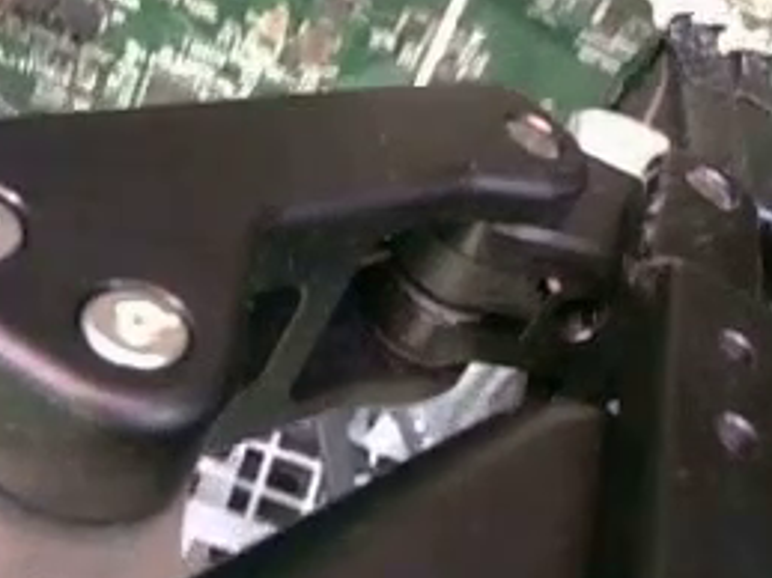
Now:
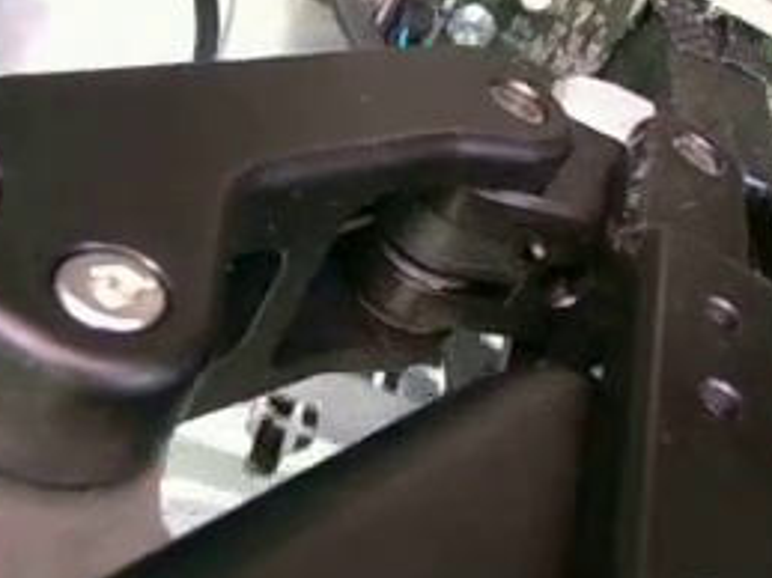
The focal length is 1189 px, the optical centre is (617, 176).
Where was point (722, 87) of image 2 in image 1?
moved
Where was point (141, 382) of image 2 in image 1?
on the gripper
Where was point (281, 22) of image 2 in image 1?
hidden
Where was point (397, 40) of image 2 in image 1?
hidden
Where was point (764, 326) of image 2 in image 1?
on the gripper
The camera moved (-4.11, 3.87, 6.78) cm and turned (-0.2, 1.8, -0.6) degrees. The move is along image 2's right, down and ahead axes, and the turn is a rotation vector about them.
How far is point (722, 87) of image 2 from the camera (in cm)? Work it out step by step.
In image 1: it moved, so can't triangulate
Depth by eye ≈ 15.1 cm
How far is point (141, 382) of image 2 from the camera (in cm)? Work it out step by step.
In image 1: it moves with the camera, so can't triangulate
Depth by eye ≈ 6.6 cm
